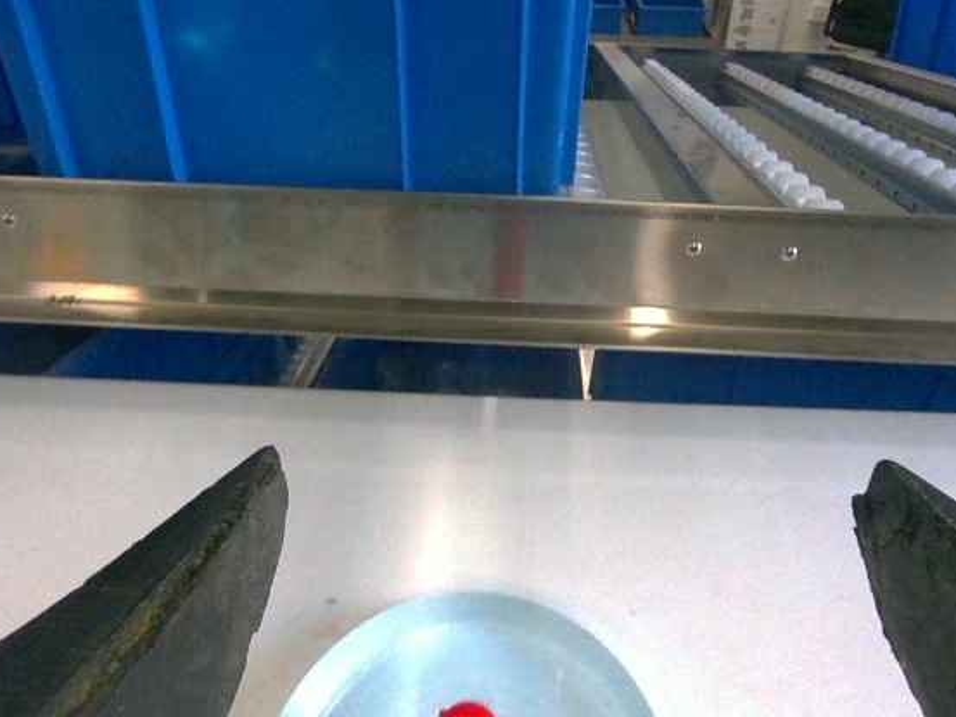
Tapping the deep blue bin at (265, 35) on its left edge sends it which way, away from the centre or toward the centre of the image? toward the centre
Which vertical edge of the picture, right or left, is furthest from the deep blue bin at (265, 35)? right
